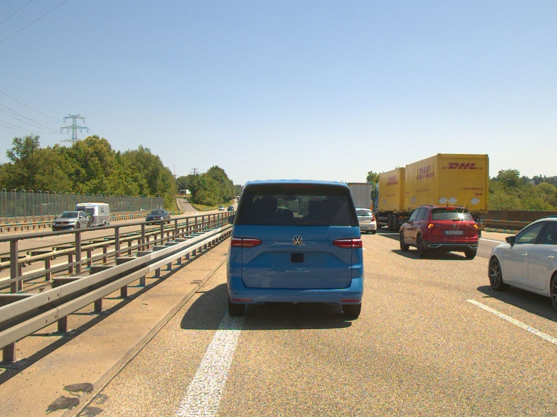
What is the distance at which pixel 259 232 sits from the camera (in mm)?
7694

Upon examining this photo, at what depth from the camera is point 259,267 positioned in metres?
7.67

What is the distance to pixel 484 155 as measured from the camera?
28339mm

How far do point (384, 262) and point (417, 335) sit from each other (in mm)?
9403

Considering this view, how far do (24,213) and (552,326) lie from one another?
187ft

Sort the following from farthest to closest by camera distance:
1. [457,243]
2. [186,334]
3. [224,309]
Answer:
1. [457,243]
2. [224,309]
3. [186,334]

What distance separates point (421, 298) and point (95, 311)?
17.5 ft

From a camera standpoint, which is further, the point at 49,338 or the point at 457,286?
the point at 457,286

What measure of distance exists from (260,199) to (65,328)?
110 inches

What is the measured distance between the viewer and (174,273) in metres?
12.7

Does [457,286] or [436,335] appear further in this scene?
[457,286]

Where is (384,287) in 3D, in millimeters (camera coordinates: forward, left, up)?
(11368, -2047, -1457)

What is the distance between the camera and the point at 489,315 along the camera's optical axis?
850 cm

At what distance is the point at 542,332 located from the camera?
7.35 m

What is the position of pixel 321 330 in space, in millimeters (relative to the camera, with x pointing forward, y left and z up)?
(7417, -541, -1467)

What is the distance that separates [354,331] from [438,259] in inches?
434

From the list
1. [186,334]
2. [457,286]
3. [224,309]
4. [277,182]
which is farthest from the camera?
[457,286]

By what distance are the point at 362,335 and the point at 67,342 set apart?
11.0 ft

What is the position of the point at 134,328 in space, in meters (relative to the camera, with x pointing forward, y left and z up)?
(7.08, 1.71, -1.37)

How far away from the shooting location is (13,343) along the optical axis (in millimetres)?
4471

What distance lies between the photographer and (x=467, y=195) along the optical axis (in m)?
28.4

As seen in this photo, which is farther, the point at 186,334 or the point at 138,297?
the point at 138,297

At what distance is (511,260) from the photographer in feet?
35.0
